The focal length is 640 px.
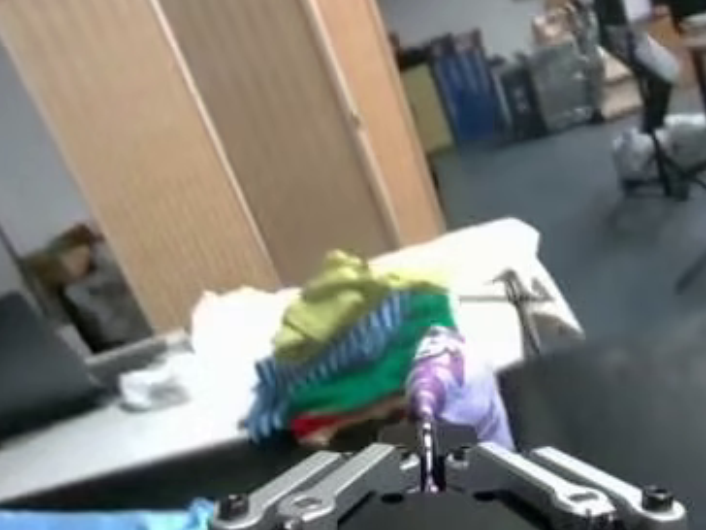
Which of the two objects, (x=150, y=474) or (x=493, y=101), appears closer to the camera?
(x=150, y=474)

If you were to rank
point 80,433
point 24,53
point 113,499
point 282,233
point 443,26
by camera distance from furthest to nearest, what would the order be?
point 443,26, point 282,233, point 24,53, point 80,433, point 113,499

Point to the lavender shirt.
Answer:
[443,369]

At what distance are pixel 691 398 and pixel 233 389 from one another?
63.9 centimetres

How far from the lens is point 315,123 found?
84.48 inches

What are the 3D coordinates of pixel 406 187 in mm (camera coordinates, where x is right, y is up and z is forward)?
(207, 294, 2435)

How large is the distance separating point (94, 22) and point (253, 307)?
1.394 meters

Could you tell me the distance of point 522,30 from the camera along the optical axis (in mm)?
6482

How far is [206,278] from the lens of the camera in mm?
2305

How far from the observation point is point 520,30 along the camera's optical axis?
6.490 metres

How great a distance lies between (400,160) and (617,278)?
1.055 m

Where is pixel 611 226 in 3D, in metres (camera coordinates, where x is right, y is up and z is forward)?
(1.336, 0.200, 3.194)

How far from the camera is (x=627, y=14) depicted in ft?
8.934

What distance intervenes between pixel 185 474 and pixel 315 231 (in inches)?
62.31

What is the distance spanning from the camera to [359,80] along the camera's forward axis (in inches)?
87.34

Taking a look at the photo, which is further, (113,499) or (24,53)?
(24,53)

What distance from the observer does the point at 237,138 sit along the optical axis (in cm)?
224.7

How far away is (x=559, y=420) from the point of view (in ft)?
1.831
